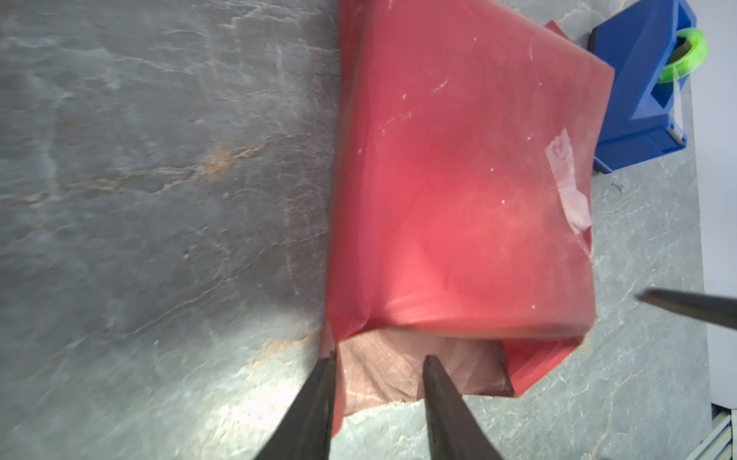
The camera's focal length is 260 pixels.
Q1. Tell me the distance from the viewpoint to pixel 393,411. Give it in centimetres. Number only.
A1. 17.5

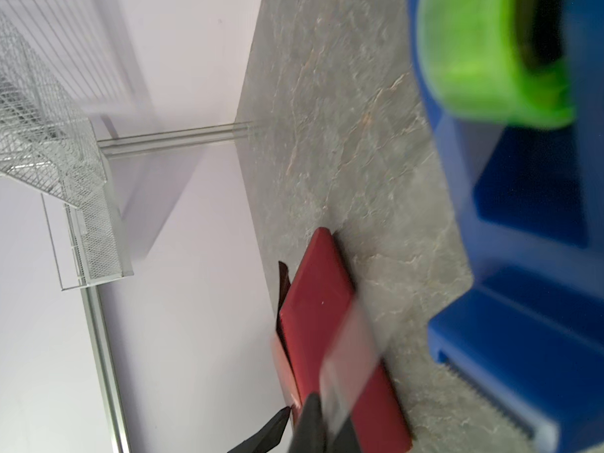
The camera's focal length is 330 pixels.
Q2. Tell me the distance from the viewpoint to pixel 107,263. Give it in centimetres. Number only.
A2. 66.3

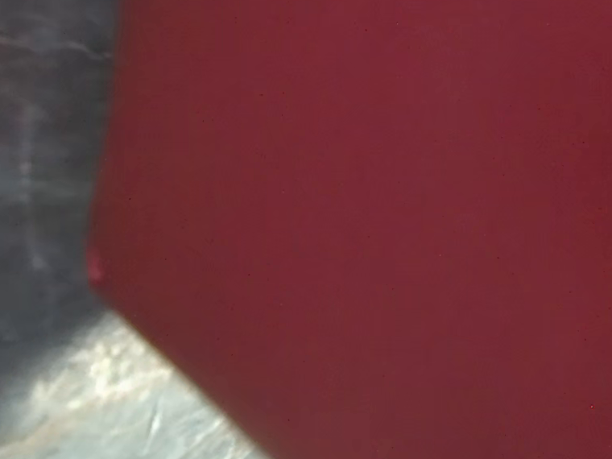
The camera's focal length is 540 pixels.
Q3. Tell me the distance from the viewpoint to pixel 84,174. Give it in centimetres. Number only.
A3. 8.9

